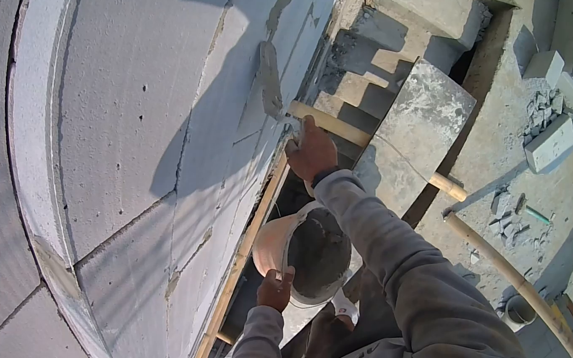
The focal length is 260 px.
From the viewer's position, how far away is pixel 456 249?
1.148 metres

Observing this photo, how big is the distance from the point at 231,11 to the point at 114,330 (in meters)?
0.448

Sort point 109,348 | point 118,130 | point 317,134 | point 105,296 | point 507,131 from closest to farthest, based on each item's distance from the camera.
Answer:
point 118,130 < point 105,296 < point 109,348 < point 317,134 < point 507,131

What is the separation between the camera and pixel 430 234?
1.173m

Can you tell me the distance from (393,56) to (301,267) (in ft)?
4.940

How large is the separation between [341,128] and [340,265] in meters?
0.548

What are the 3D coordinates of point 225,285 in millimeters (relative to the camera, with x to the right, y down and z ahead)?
(-291, 499, 1123)

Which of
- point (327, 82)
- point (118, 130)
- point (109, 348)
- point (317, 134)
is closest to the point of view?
point (118, 130)

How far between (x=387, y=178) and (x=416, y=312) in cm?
84.6

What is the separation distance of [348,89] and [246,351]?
1.892 meters

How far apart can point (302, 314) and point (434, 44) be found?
73.66 inches

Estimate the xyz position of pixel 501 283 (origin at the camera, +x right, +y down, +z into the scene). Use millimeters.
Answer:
(1440, 662, 1170)

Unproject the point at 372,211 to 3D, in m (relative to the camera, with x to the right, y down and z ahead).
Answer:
(0.126, 0.046, 0.361)

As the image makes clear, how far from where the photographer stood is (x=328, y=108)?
7.114 feet

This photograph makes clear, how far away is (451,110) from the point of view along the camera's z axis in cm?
85.5

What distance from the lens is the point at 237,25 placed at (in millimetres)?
298

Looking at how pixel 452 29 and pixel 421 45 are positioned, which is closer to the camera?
pixel 452 29

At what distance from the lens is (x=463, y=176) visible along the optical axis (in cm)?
103.2

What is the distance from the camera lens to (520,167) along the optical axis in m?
0.933

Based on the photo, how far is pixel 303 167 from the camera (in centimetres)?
42.2

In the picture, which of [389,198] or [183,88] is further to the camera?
[389,198]

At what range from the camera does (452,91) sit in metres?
0.831
